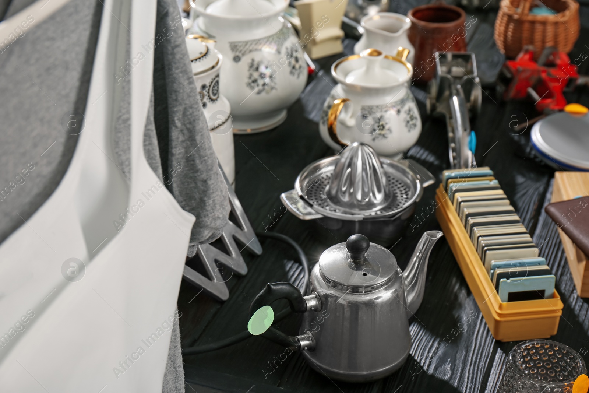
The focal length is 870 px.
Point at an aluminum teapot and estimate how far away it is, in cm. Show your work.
Pixel: (355, 308)
Endpoints: (289, 347), (441, 234)
Span in the image = sqrt((441 - 289)^2 + (347 - 234)^2) = 189 px
True span ≈ 16.4 cm
Depth = focal length * true span / span in the image = 870 * 16.4 / 189 = 75.5 cm
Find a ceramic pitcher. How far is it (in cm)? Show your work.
Pixel: (372, 104)
Endpoints: (372, 49), (372, 148)
Span in the image = 148 - 49 = 99 px
True span ≈ 11.4 cm
Depth = focal length * true span / span in the image = 870 * 11.4 / 99 = 100.2 cm
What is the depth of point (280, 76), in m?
1.05
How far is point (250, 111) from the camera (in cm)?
107.1
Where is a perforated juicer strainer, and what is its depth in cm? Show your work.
Pixel: (358, 193)
Endpoints: (280, 197), (432, 182)
Span in the image = sqrt((432 - 280)^2 + (197 - 182)^2) = 153 px
True span ≈ 16.0 cm
Depth = focal length * true span / span in the image = 870 * 16.0 / 153 = 91.0 cm
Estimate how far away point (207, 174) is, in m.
0.66
